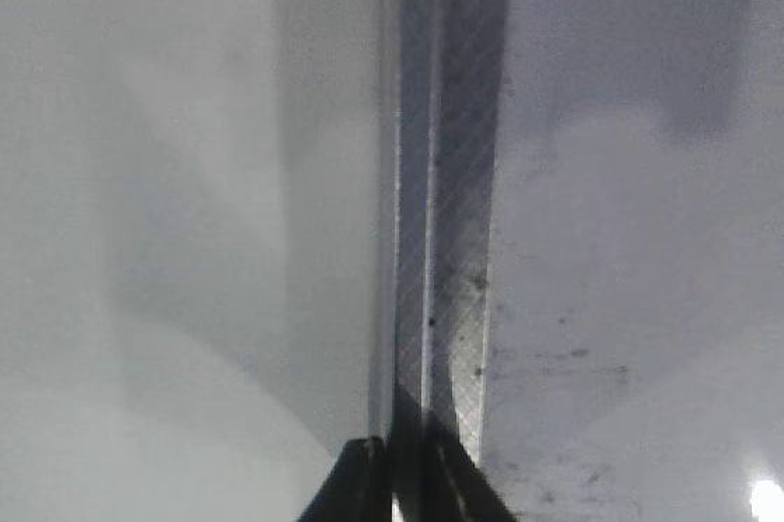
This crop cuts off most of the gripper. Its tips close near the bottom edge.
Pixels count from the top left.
- How far left or right of the fingertips is the frame strip at 454,274? In millimeters, please.
- 8 mm to the right
- The frame strip at 454,274 — how far ahead of the fingertips along the approach axis? In millimeters, please.
- Around 9 mm
